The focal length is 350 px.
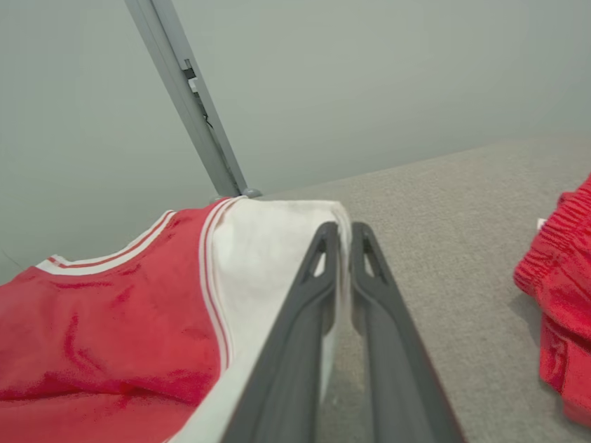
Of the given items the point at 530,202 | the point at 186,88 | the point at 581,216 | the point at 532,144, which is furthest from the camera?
the point at 186,88

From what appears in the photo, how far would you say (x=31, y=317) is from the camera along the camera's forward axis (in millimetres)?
254

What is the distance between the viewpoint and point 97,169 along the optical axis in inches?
28.04

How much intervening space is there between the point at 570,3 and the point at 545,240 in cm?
58.8

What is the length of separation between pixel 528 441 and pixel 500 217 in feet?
0.550

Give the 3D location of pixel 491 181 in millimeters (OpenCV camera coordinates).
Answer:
(187, -38, 307)

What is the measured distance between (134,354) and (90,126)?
1.933 feet

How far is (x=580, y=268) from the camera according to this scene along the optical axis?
0.144 metres

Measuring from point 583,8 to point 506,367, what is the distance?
652 mm

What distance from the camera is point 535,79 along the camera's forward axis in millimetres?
556

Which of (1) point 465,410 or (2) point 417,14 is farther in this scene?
(2) point 417,14

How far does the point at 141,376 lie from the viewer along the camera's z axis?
7.86 inches

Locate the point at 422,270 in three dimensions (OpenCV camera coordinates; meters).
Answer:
(0.090, 0.035, 0.236)

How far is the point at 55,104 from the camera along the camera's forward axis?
65.0 centimetres

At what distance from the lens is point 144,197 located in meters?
0.743

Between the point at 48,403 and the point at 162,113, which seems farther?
the point at 162,113

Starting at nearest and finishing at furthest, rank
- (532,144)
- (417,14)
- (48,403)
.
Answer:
(48,403)
(532,144)
(417,14)

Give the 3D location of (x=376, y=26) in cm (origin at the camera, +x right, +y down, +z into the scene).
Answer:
(13.1, -32.2, 54.5)

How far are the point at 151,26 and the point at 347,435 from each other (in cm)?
63.7

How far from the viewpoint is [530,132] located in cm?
60.6

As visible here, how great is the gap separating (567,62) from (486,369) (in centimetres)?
64.0

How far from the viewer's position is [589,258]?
0.472 feet

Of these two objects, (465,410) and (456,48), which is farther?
(456,48)
